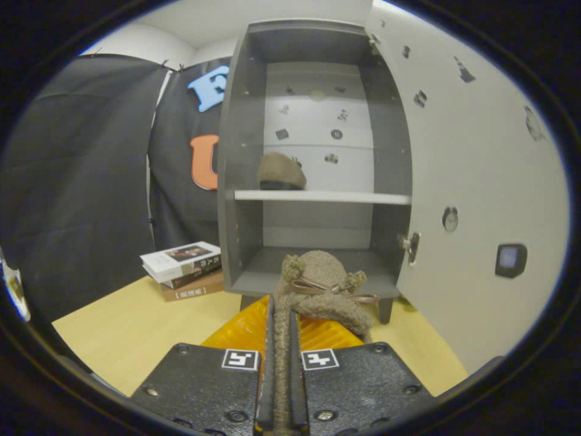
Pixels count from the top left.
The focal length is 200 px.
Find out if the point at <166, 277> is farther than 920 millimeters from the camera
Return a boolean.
false
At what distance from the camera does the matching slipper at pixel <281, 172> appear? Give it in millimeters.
388 millimeters
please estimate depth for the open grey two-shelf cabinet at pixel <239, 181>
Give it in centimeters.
41.1 centimeters
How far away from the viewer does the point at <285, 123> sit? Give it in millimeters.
564 millimeters
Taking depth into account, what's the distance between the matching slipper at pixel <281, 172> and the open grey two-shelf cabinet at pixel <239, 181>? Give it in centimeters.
9.6 centimeters
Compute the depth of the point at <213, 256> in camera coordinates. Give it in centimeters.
59.2 centimeters
